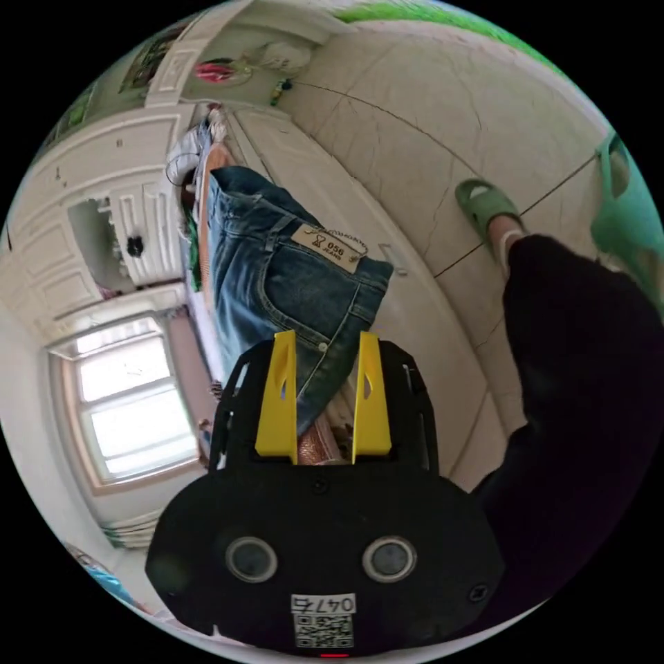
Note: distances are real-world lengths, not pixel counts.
The distance separating the spot at (x=449, y=225) and the spot at (x=427, y=229) is roughly 65 mm.
The distance separating the spot at (x=444, y=370) and the spot at (x=182, y=319) is roughly 2498 mm.
The distance separating the spot at (x=369, y=187) and the spot at (x=282, y=181) is roughly 393 mm.
The z-distance from the camera to the spot at (x=488, y=288) is 384 mm.
The range from the camera to the spot at (x=282, y=181) is 308 mm.
Looking through the camera, the spot at (x=427, y=229) is about 464 mm away.
